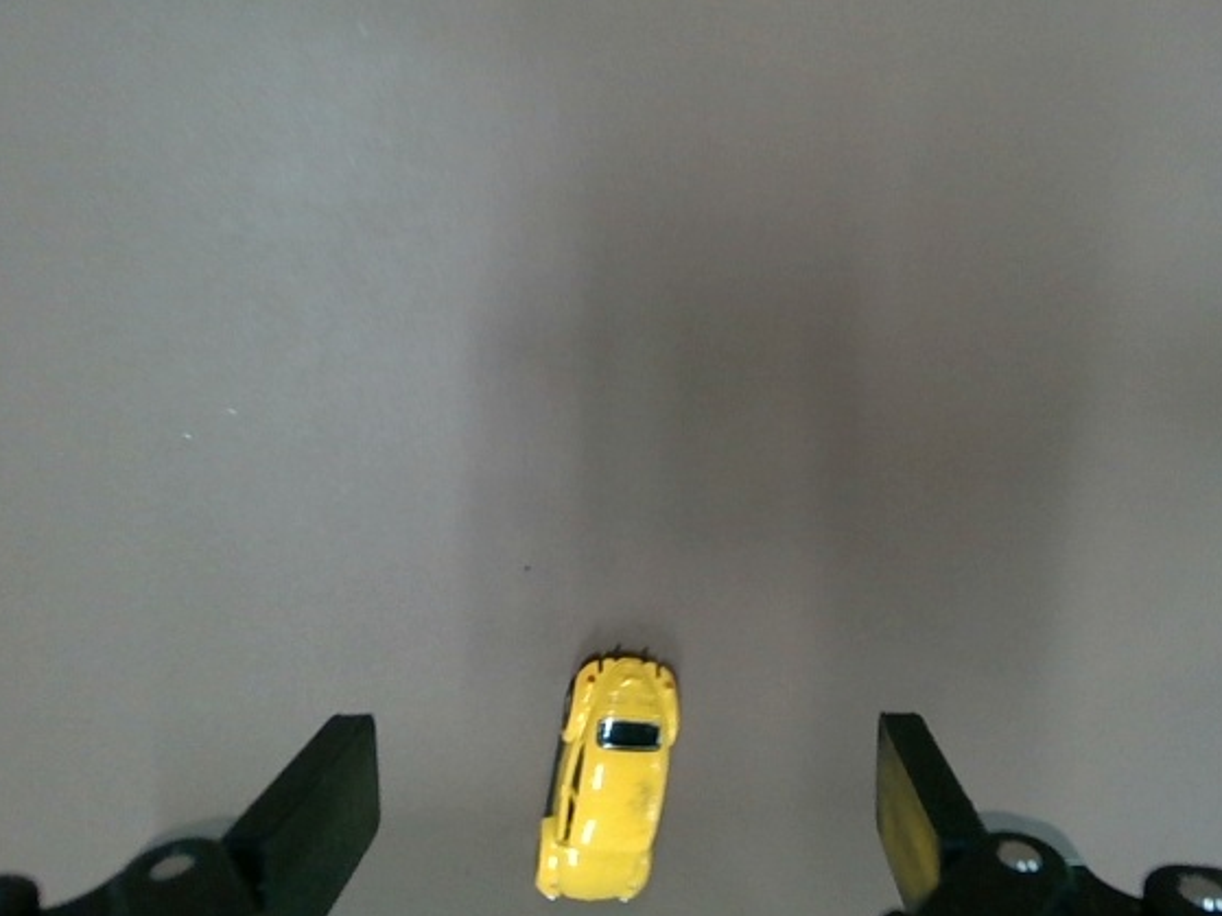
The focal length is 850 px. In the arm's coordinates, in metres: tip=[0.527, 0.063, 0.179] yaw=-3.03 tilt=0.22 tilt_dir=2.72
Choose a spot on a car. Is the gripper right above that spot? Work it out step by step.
Car: at (613, 777)
Where the gripper would land: (570, 485)
Gap right in the picture ≈ 0.009 m
Gap up in the picture ≈ -0.108 m
Picture right, in the arm's axes = (cos(yaw), sin(yaw)) = (cos(-3.03), sin(-3.03)) = (-0.994, -0.111)
Picture up, in the arm's axes = (-sin(yaw), cos(yaw)) = (0.111, -0.994)
Move = gap right * picture right + gap up * picture up = 0.009 * (-0.994, -0.111) + (-0.108) * (0.111, -0.994) = (-0.021, 0.106) m
Goal = tip + move = (0.527, 0.063) + (-0.021, 0.106) = (0.506, 0.169) m
Length of the move = sqrt((-0.021)^2 + 0.106^2) = 0.108 m
Lined up (within 0.02 m)? 0.108 >= 0.02, so no
